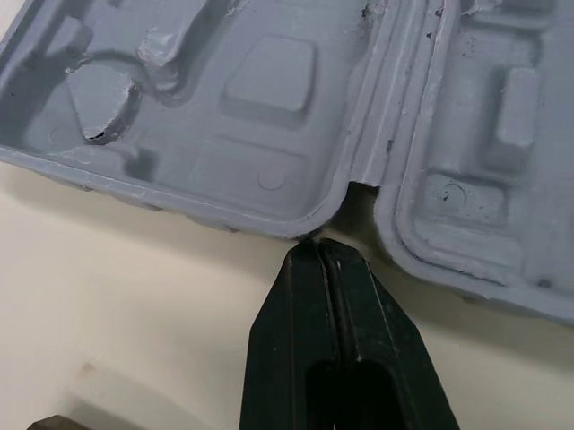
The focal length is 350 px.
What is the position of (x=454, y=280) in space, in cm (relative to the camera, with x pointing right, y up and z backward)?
(3.7, -1.4, -7.9)

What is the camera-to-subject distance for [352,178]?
8.5 cm

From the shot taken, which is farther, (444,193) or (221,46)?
(221,46)

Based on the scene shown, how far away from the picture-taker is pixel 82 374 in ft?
0.344

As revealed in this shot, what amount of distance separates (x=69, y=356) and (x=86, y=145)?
0.214ft

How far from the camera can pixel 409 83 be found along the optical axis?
0.302ft

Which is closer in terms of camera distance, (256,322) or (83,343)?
(256,322)

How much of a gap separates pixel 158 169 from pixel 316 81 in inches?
2.22

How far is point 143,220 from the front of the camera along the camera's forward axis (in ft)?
0.380

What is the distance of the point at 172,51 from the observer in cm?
11.0

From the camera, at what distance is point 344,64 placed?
0.112 m

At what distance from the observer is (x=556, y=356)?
0.290 ft

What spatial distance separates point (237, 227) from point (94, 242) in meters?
0.061

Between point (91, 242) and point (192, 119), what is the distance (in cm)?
5.3

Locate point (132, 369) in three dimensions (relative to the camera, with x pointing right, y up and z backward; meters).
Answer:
(-0.046, -0.045, -0.103)

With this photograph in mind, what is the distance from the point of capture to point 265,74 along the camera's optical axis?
0.369 ft

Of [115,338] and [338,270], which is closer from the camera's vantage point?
[338,270]

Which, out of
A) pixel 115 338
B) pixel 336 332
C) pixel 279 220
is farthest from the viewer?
pixel 115 338

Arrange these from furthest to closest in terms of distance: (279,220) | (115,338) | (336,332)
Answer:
(115,338)
(279,220)
(336,332)

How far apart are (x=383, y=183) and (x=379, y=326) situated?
0.036 metres

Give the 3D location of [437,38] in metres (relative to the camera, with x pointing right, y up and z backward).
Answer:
(0.040, 0.049, -0.096)

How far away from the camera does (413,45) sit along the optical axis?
95 millimetres

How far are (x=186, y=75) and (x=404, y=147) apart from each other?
7.4 centimetres
